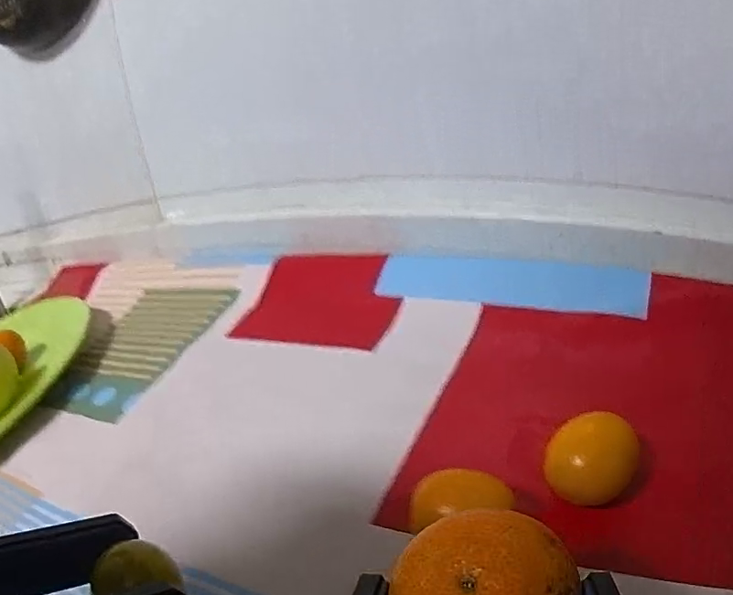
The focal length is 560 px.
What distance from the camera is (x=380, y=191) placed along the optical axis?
373 millimetres

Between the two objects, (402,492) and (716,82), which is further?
(716,82)

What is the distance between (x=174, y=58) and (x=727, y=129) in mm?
375

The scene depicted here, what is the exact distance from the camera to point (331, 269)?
37.0cm

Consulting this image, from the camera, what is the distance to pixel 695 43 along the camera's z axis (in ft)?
0.793

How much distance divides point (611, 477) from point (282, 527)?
12.6 centimetres

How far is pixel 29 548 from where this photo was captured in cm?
12.2

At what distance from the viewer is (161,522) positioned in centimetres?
22.1

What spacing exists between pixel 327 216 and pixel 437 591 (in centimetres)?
31.4

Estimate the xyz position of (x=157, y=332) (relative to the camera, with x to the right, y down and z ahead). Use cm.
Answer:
(-14.6, 1.7, 37.6)

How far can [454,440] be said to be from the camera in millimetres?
229

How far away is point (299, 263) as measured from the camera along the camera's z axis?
1.270ft

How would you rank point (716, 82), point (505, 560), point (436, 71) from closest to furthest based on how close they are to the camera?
point (505, 560)
point (716, 82)
point (436, 71)

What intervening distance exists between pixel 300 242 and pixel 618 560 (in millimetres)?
303

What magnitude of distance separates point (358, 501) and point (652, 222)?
22.2 cm

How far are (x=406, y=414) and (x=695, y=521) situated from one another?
13.3cm

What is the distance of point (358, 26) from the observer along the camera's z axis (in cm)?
32.4

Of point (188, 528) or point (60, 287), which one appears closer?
point (188, 528)

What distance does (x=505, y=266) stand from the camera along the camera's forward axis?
1.075 feet

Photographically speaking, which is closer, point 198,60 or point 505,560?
point 505,560

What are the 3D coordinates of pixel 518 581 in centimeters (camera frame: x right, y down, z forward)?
(2.7, 5.1, 9.0)

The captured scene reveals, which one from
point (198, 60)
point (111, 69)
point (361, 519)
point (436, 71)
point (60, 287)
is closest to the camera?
point (361, 519)

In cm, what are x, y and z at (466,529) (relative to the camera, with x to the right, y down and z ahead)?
(1.9, 4.6, 10.3)
